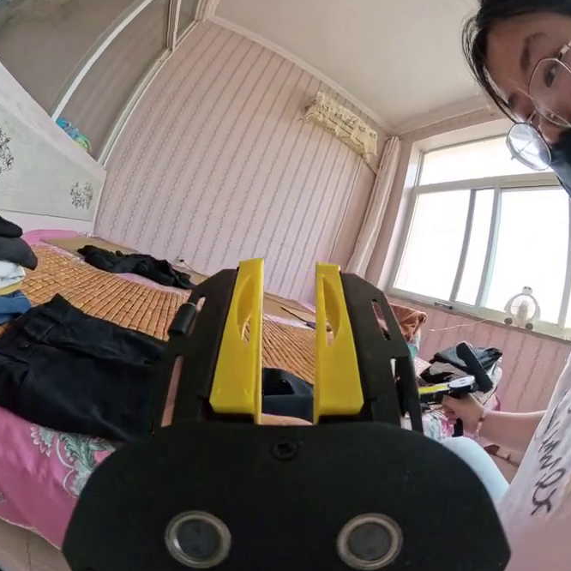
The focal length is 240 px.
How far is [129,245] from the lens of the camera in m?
2.38

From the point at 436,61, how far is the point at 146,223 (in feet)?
13.54

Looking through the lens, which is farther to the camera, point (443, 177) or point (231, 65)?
point (443, 177)

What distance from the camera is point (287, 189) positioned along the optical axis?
117.23 inches

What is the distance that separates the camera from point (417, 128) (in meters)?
3.00

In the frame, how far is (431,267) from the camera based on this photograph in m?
2.76

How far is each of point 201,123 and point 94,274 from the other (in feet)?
7.50

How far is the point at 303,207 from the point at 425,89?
2.56 meters

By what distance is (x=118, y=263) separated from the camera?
1.33 metres

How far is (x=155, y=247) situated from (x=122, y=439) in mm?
2613

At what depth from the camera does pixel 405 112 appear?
293.1 cm

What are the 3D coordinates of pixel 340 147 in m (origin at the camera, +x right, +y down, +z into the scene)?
(0.821, -2.049, 3.150)

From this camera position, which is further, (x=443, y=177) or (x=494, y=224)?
(x=443, y=177)

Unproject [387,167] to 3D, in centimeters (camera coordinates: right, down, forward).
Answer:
(158.2, -180.6, 324.4)

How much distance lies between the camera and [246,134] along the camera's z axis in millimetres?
2620

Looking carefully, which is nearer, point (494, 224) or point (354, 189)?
point (494, 224)

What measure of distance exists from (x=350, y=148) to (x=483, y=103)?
214.7cm

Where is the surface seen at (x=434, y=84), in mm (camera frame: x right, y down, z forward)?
(2053, -2713, 2164)

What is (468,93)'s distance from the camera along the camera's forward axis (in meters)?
2.02

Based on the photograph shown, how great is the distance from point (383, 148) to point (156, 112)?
11.170 ft

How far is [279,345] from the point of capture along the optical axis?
1194 mm
